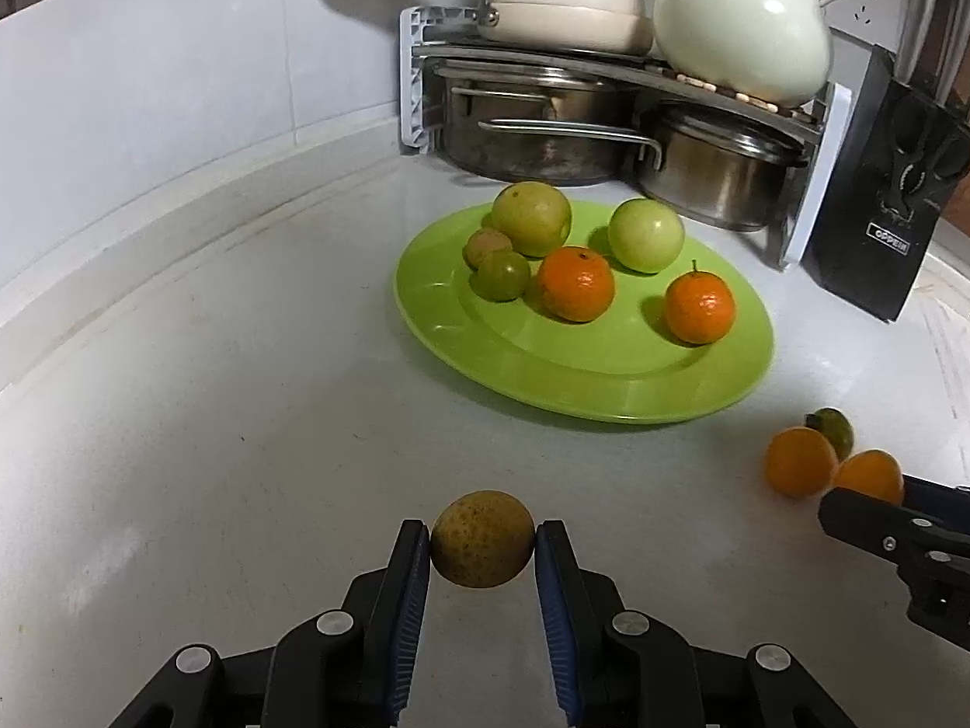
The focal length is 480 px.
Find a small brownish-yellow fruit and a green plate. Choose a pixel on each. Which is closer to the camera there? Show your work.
Small brownish-yellow fruit: at (481, 540), depth ≈ 11.1 cm
Green plate: at (604, 383), depth ≈ 21.0 cm
Depths: 11.1 < 21.0
Closer: small brownish-yellow fruit
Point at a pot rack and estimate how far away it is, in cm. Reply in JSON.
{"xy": [640, 75], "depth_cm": 28.6}
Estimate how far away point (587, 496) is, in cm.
18.5
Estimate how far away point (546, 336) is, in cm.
24.4
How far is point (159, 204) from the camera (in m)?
0.279
